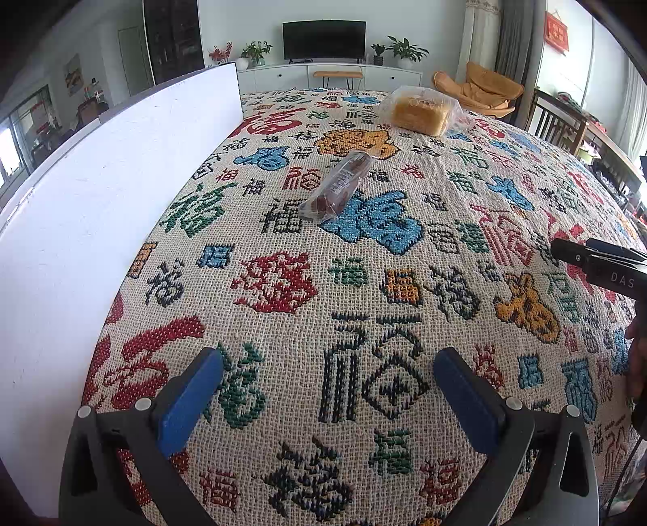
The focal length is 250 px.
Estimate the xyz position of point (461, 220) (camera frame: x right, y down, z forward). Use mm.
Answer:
(102, -43, 167)

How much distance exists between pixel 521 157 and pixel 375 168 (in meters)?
0.288

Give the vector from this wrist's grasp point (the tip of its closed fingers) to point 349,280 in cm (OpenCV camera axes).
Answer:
(1.2, -3.3, 0.6)

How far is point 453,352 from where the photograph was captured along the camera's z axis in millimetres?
95

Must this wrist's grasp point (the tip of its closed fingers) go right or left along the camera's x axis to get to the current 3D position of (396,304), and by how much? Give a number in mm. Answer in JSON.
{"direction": "right", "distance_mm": 36}

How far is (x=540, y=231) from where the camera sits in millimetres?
168

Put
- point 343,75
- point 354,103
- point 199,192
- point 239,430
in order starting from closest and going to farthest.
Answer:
point 239,430 < point 199,192 < point 354,103 < point 343,75

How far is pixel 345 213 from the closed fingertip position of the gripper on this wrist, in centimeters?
8.9

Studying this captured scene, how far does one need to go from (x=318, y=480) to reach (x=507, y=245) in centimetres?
19.4

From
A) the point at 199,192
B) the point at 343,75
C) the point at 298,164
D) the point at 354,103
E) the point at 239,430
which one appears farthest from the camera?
the point at 343,75

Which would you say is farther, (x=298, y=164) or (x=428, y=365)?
(x=298, y=164)

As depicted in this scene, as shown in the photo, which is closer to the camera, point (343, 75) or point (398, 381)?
point (398, 381)

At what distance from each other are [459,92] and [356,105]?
1915mm

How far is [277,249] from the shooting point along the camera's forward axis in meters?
0.150

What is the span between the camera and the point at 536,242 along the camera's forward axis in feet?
0.520

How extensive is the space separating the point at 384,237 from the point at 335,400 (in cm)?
10.2

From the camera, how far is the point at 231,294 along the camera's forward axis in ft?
0.430

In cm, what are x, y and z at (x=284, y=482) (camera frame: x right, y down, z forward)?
(-1.8, 8.5, 7.6)

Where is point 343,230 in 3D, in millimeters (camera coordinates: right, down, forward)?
(11, -31, 160)

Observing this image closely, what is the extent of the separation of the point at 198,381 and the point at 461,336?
12.4cm

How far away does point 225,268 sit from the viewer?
0.142m

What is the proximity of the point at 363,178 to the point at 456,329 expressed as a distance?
0.143m

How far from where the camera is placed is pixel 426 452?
8.2 centimetres

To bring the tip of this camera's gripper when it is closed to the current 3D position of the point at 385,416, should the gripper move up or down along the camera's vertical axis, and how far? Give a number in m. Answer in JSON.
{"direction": "down", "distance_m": 0.025}

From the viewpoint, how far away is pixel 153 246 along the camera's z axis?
6.11 inches

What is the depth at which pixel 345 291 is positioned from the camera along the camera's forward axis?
5.19 inches

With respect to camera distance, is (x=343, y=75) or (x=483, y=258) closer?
(x=483, y=258)
